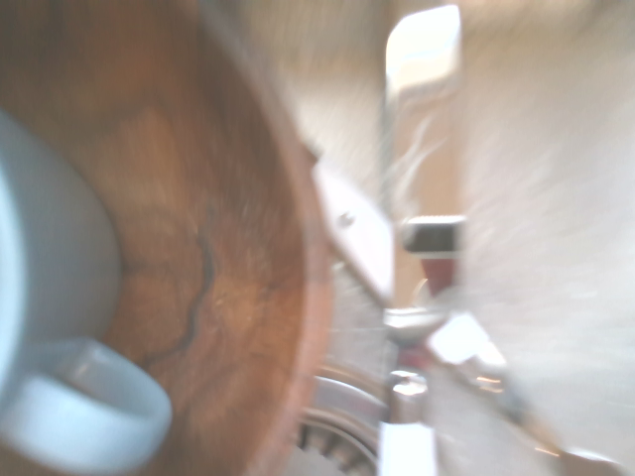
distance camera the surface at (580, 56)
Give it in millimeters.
about 165 millimeters
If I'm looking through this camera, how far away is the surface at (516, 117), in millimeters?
about 166 millimeters
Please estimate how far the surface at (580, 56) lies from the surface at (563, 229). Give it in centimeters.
about 4.8 centimeters
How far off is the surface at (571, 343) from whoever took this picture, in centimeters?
about 16.0 centimeters
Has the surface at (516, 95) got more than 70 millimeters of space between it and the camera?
yes
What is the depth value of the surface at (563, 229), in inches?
about 6.4 inches
